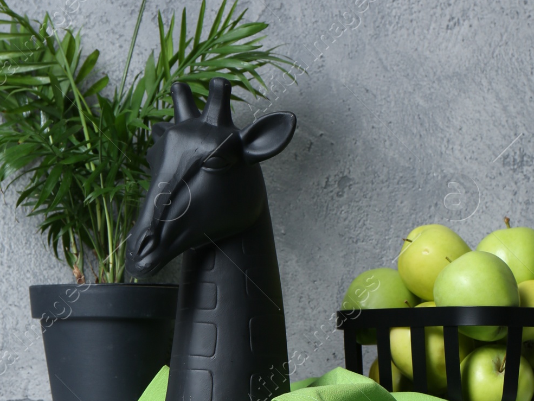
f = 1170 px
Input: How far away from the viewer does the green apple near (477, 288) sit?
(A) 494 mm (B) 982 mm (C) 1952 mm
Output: (B)
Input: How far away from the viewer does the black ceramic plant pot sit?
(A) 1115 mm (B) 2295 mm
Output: (A)
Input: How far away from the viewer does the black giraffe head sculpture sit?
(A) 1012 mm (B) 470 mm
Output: (A)
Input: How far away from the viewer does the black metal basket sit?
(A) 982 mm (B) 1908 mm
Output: (A)
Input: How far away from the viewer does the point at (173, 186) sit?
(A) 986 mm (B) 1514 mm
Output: (A)
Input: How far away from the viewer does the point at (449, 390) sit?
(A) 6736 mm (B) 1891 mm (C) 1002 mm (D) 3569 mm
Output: (C)
